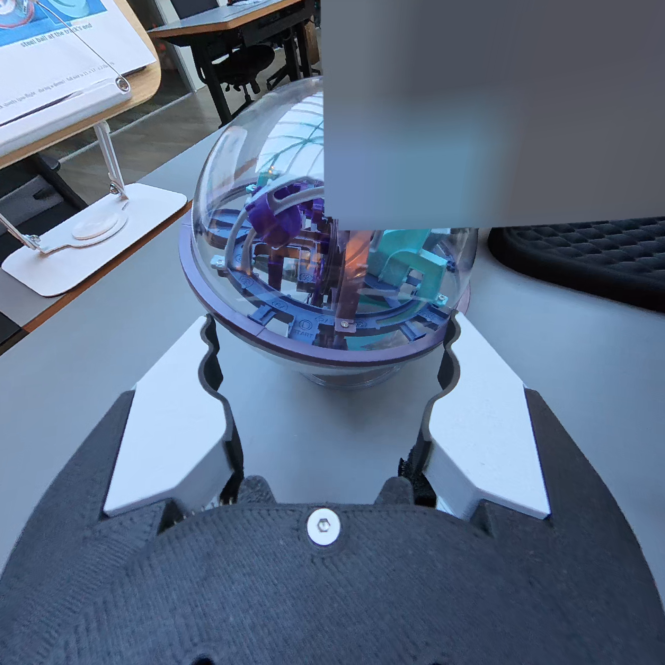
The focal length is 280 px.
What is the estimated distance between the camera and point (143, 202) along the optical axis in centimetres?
43.1

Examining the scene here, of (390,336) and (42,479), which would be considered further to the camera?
(42,479)

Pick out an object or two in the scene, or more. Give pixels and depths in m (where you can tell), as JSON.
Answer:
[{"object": "clear stand", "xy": [345, 381]}, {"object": "grey table", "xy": [108, 360], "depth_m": 0.264}, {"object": "maze ball", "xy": [273, 230], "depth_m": 0.118}, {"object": "white document stand", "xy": [72, 237], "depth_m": 0.390}]

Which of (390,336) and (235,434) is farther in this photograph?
(390,336)

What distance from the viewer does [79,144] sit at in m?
3.16

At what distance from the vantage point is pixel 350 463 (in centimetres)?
18.5

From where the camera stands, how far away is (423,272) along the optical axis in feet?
0.40

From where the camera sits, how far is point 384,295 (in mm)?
122

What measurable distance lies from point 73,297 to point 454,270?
41.6 cm

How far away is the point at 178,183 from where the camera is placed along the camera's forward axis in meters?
0.46

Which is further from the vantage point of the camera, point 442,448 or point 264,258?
point 264,258

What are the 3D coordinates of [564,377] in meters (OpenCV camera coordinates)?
(0.165, 0.032, 0.198)

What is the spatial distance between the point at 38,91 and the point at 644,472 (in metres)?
0.56

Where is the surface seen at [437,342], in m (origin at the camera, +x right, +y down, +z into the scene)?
(0.049, 0.004, 0.130)

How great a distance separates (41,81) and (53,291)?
0.680ft

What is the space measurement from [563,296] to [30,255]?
2.080 ft

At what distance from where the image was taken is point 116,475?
62mm

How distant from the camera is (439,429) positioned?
7.2cm
